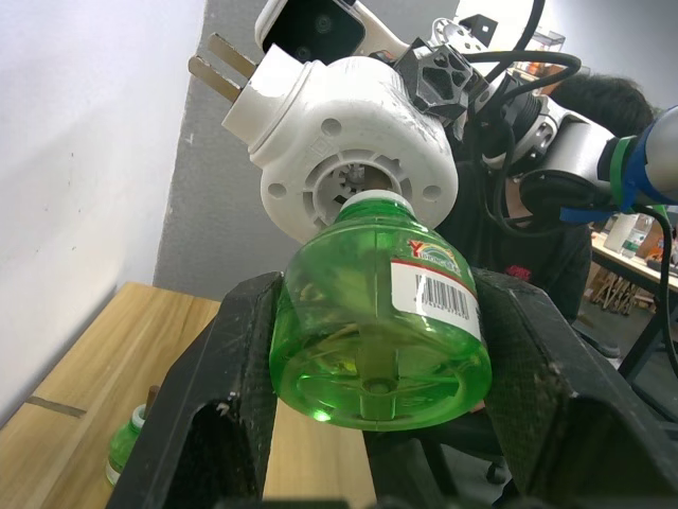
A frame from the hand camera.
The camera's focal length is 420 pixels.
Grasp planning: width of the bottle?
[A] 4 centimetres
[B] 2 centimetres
[A] 4 centimetres
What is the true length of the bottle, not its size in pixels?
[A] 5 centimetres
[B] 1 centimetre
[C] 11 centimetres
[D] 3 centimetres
[A] 5 centimetres
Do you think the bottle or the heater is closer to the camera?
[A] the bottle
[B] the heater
[A] the bottle
